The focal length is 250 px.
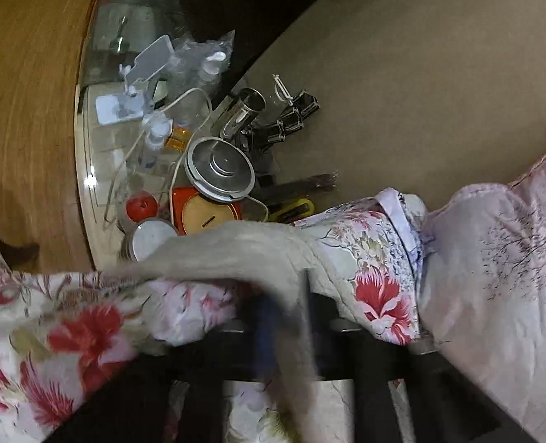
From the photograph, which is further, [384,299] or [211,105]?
[211,105]

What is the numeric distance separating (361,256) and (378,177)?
0.813ft

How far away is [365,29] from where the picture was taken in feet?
1.119

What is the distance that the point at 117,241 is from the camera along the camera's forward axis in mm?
325

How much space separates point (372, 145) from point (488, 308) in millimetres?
311

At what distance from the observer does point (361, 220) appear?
21.9cm

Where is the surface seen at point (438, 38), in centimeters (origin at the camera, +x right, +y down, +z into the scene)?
(25.2, -28.9, 25.5)

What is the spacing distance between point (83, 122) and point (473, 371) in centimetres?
62.1

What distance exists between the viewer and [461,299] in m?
0.188

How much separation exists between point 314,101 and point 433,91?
21.9cm

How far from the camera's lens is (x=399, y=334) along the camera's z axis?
18.8 centimetres

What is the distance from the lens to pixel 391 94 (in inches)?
13.58

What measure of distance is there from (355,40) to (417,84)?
0.494 feet

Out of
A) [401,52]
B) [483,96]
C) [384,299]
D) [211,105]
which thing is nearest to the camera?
[384,299]

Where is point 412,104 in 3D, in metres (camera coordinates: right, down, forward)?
(0.215, -0.184, 0.324)

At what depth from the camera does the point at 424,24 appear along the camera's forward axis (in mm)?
262

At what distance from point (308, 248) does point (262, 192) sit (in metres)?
0.316

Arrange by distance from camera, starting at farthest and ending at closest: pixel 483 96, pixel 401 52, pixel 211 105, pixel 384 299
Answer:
pixel 211 105
pixel 401 52
pixel 483 96
pixel 384 299

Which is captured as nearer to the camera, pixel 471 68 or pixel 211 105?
pixel 471 68

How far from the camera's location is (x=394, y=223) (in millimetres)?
236

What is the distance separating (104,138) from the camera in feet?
1.115

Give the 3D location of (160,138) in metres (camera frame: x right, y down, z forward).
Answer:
(-0.160, -0.116, 0.321)

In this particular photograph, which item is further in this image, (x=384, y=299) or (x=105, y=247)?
(x=105, y=247)
